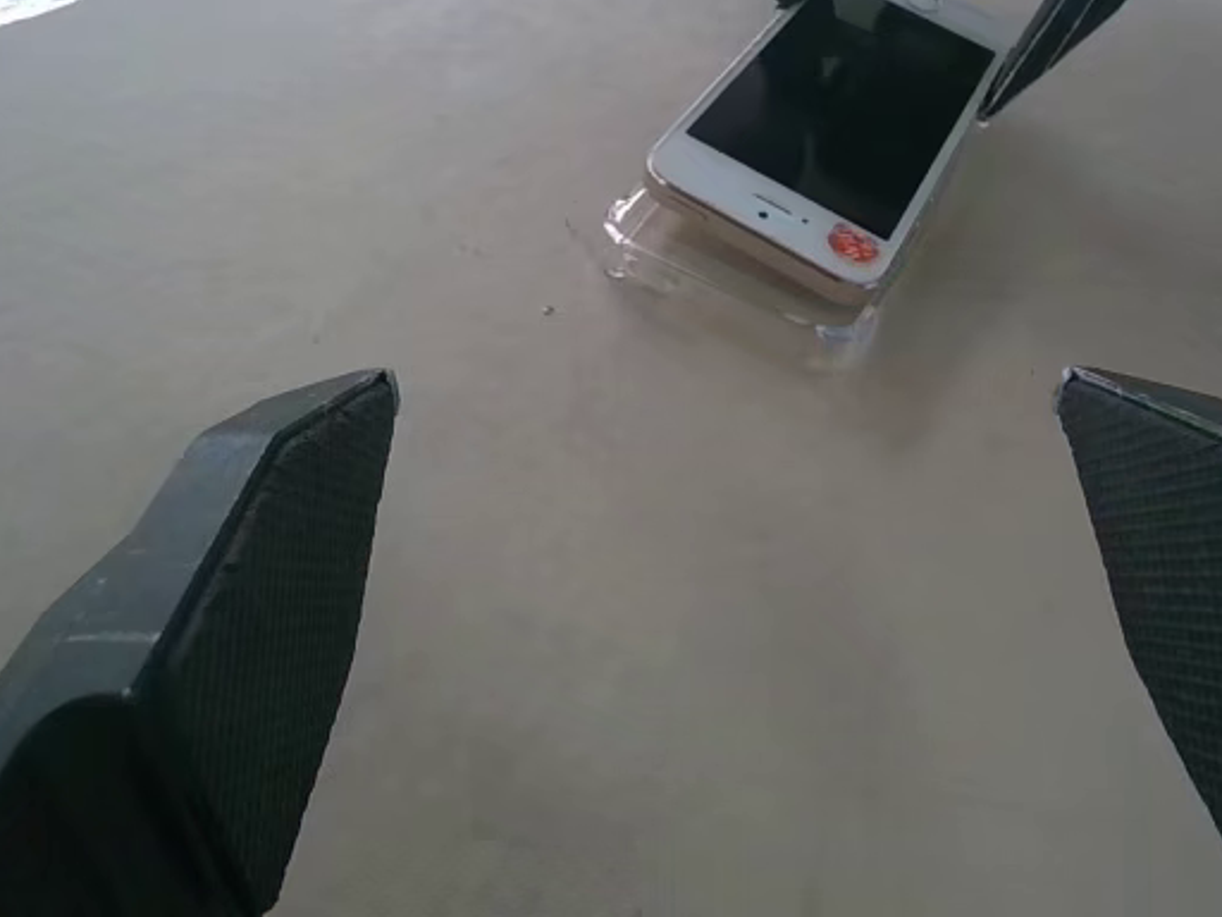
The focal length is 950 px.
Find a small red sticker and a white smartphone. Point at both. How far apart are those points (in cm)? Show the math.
Small red sticker: pixel (858, 247), depth ~ 20.2 cm
White smartphone: pixel (815, 154), depth ~ 21.9 cm
Offset across the image ~ 2.4 cm
Depth offset = 21.9 - 20.2 = 1.7 cm
Total distance = sqrt(offset across the image**2 + depth offset**2) = sqrt(2.4**2 + 1.7**2) = 2.9 cm
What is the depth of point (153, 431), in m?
0.149
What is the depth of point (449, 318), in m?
0.178
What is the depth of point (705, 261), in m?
0.202
